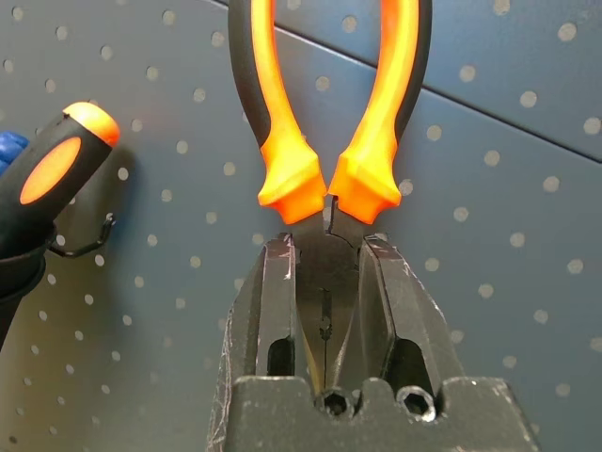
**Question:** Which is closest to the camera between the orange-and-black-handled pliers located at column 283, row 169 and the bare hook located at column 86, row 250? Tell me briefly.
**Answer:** the orange-and-black-handled pliers

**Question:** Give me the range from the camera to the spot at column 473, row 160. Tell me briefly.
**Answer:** I'd say 147 mm.

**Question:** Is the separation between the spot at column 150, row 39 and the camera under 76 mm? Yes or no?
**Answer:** No.

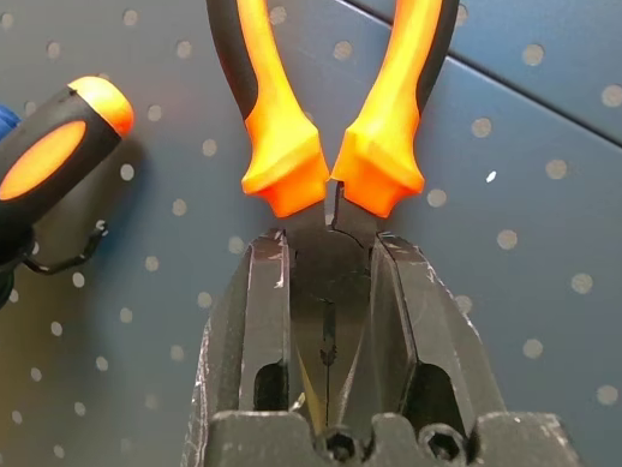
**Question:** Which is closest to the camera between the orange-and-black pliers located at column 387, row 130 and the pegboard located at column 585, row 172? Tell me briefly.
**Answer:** the orange-and-black pliers

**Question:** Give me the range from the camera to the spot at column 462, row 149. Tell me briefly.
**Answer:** I'd say 146 mm.

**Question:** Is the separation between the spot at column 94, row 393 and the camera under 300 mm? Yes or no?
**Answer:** Yes.

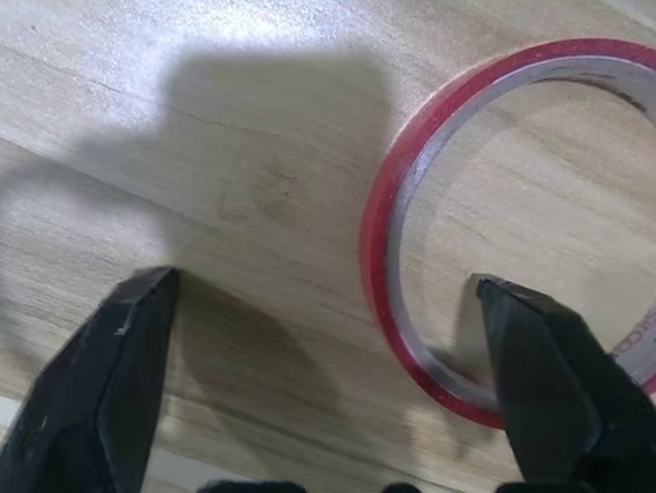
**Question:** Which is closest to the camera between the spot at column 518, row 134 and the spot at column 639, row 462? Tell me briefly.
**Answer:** the spot at column 639, row 462

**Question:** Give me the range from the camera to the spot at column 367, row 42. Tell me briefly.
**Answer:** I'd say 119 mm.

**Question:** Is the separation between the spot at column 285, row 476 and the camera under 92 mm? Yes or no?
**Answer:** No.

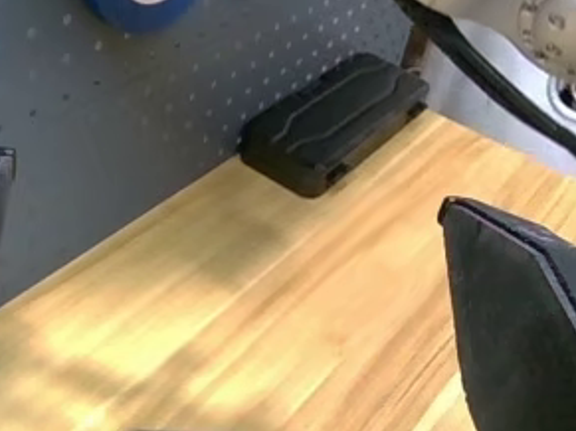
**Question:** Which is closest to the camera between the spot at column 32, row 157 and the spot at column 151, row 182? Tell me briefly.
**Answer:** the spot at column 32, row 157

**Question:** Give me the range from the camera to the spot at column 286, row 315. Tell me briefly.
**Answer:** I'd say 526 mm.

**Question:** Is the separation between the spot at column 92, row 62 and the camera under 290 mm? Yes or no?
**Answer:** No.

